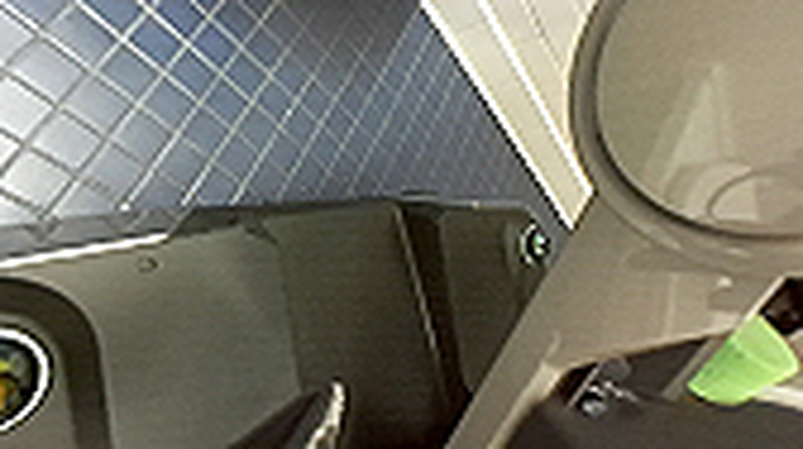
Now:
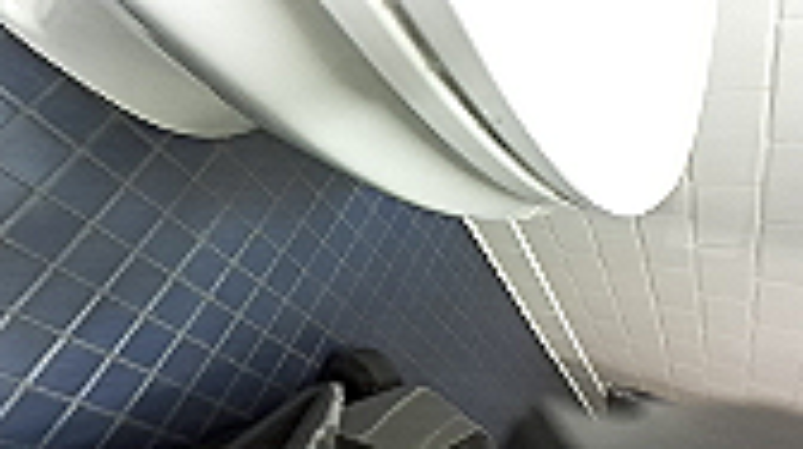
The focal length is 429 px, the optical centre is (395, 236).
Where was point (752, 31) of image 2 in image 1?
out of view
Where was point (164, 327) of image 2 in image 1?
[248, 146]
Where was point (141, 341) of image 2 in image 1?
[231, 154]
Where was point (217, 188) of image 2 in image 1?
[277, 35]
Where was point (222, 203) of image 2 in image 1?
[282, 48]
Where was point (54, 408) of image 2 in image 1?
[173, 196]
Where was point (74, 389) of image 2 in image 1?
[186, 183]
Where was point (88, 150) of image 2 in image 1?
out of view
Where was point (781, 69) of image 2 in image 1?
out of view
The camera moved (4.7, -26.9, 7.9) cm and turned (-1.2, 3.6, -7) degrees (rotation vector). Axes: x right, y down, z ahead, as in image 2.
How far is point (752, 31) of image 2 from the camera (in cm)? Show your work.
Match in image 1: out of view, so can't triangulate
Depth by eye ≈ 41.0 cm
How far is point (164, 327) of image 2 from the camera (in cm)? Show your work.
Match in image 1: (248, 146)
Lens distortion: small
With the camera's turn undone = (248, 146) rotated by (1.2, -3.6, 7) degrees = (230, 115)
Disparity in y = 115 - 327 = -212 px
Pixels from centre = 115 - 236 = -121 px
Depth = (focal length * move down - pixels from centre * move ahead) / disparity = (429 * (-26.9) - (-121) * 7.9) / (-212) = (-11540.1 - (-955.9)) / (-212) = -10584.2 / (-212) = 49.9 cm
